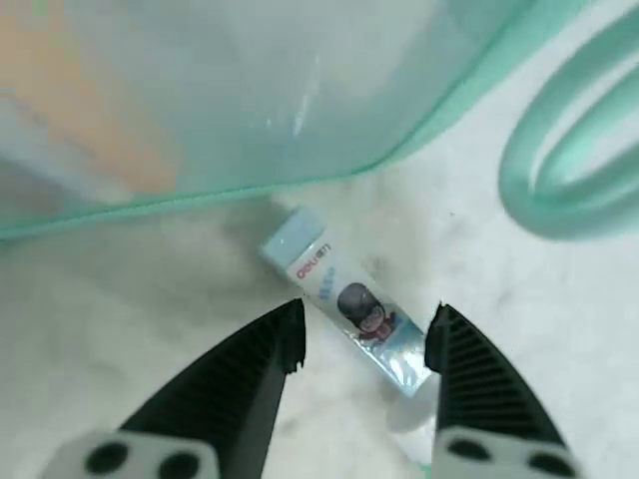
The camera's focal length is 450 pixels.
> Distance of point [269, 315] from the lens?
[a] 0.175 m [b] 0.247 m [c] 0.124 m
c
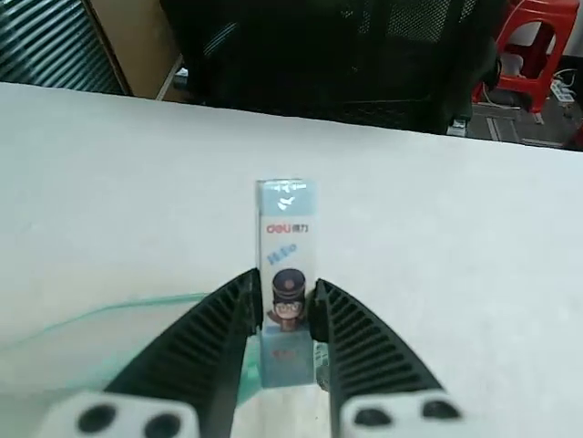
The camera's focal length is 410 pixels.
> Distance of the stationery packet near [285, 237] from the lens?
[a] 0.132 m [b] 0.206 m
a
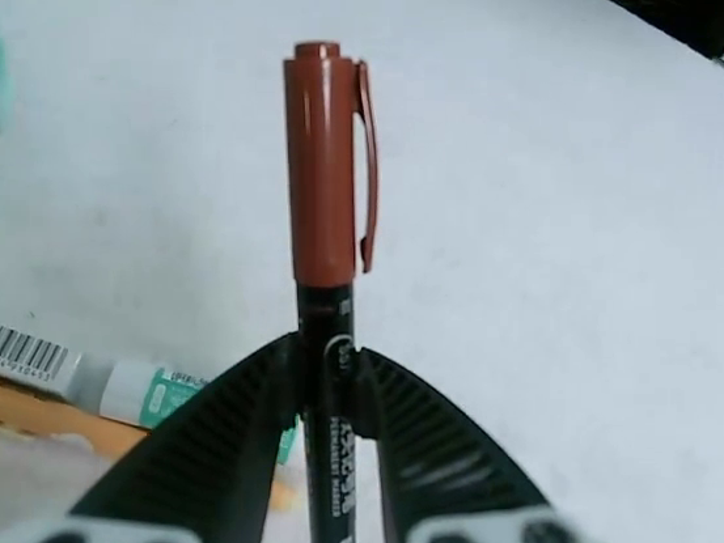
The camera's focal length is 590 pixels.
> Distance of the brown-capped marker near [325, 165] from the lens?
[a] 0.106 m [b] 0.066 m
a
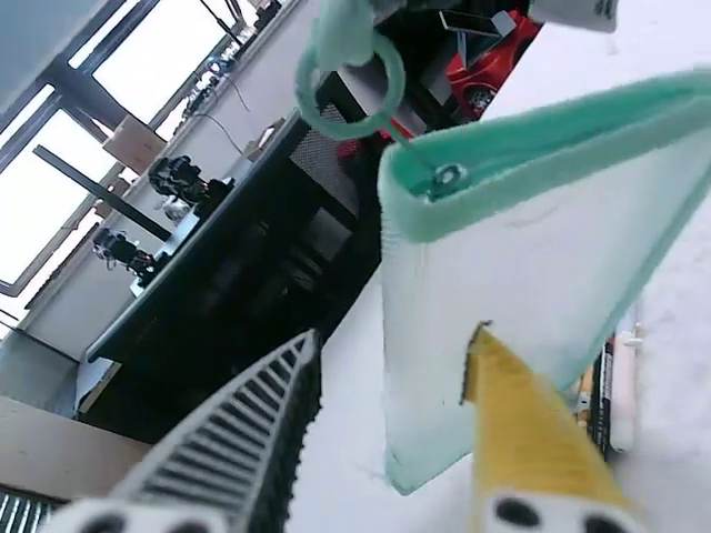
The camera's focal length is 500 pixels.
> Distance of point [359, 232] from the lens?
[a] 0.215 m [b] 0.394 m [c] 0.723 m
c
